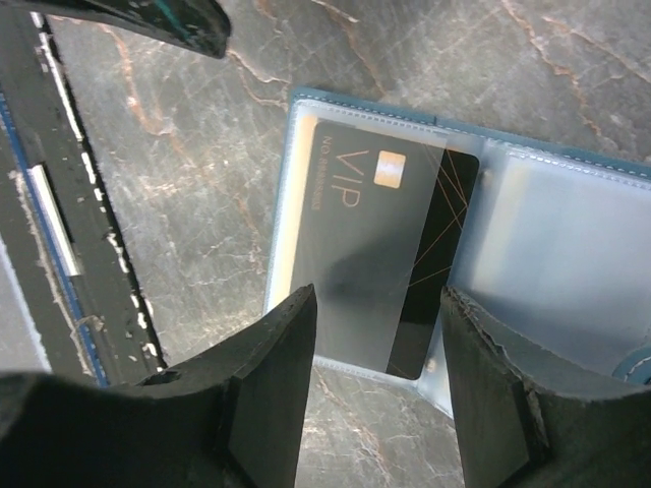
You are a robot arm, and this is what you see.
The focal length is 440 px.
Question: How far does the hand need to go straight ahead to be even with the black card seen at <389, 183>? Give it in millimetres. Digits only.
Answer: 27

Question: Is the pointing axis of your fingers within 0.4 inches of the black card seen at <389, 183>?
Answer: no

